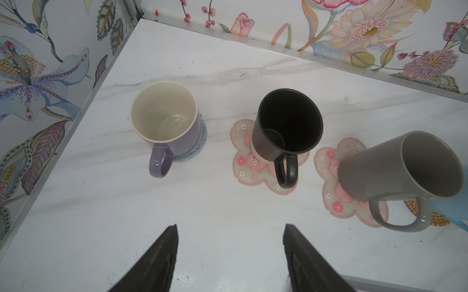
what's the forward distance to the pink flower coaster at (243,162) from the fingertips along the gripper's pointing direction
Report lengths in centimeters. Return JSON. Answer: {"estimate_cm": 18.5}
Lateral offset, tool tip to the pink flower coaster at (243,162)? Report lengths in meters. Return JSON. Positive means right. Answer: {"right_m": 0.020}
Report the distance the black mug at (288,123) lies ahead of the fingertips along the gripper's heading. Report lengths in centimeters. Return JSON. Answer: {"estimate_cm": 19.4}
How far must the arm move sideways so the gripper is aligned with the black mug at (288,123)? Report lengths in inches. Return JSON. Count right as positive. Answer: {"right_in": 3.7}
